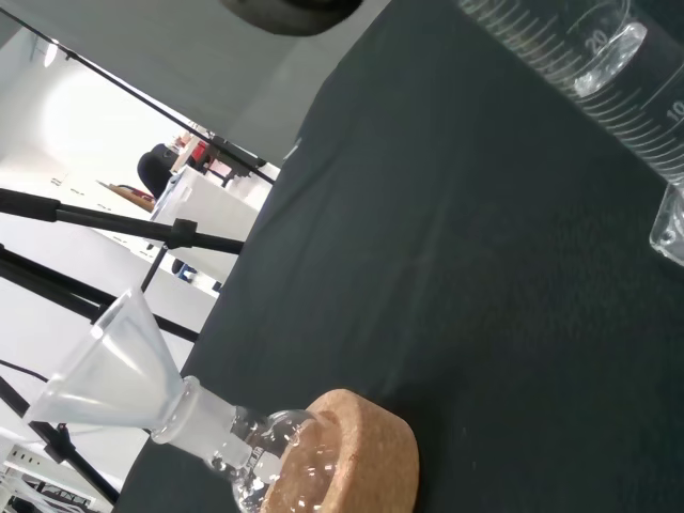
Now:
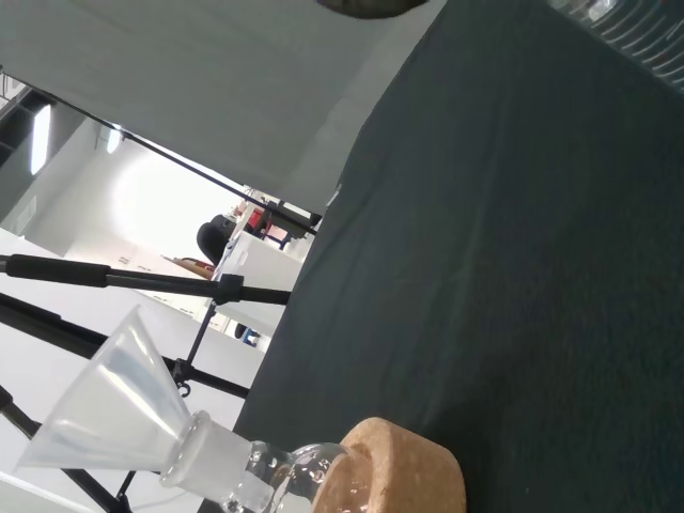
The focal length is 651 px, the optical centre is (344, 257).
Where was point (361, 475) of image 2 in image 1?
[327, 438]
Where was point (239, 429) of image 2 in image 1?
[186, 372]
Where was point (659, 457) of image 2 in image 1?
[588, 451]
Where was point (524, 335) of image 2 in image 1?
[480, 328]
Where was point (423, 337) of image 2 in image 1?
[384, 313]
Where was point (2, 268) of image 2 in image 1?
out of view
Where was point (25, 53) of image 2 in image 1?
out of view
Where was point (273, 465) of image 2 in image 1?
[254, 428]
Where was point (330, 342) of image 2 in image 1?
[287, 302]
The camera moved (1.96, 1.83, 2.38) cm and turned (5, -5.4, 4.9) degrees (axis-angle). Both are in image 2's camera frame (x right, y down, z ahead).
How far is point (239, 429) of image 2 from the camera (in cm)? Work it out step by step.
In image 1: (186, 372)
Lens distortion: small
Corrected for the turn = (186, 372) rotated by (-5, 5.4, -4.9) degrees = (260, 440)
Parallax in x = 260 - 239 = 21 px
Pixels from centre = 260 - 344 = -84 px
Depth = (focal length * move right - pixels from centre * move ahead) / parallax = (651 * 1.96 - (-84) * 2.38) / 21 = (1275.96 - (-199.92)) / 21 = 1475.88 / 21 = 70.3 cm
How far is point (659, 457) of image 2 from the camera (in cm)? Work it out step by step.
In image 1: (588, 451)
Lens distortion: small
Corrected for the turn = (588, 451) rotated by (-5, 5.4, -4.9) degrees = (689, 498)
Parallax in y = 498 - 457 = 41 px
Pixels from centre = 498 - 257 = 241 px
Depth = (focal length * move down - pixels from centre * move ahead) / parallax = (651 * 1.83 - 241 * 2.38) / 41 = (1191.33 - 573.58) / 41 = 617.75 / 41 = 15.1 cm
